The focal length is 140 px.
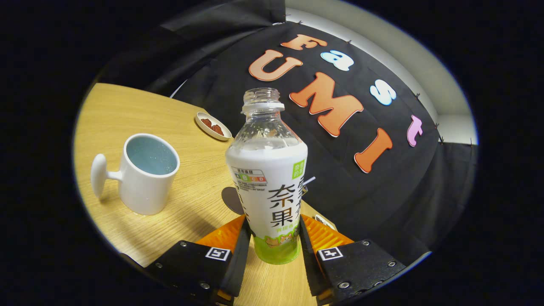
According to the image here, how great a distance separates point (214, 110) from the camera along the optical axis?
0.706 metres

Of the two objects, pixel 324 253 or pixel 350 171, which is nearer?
pixel 324 253

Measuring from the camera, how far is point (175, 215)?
5.93 inches

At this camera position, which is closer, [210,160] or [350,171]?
[210,160]

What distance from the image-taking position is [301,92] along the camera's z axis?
0.634 metres

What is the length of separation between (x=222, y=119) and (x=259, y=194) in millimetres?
739

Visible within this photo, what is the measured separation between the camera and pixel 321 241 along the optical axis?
0.275 feet

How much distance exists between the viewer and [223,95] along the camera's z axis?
0.692 meters

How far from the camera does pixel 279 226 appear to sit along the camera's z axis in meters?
0.097

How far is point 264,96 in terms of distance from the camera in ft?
0.273

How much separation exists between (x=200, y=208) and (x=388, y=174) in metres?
0.893

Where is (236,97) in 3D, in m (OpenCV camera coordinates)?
(-0.218, -0.387, 0.685)

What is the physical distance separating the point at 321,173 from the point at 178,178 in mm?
602

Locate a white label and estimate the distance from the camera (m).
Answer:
[268, 187], 0.080 m

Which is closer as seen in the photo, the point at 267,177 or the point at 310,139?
the point at 267,177

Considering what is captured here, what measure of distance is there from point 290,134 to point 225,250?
9.7 centimetres

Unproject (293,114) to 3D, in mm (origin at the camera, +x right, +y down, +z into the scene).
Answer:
(89, -244, 649)

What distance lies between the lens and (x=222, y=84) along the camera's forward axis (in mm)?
686

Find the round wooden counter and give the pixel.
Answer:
(127, 111)
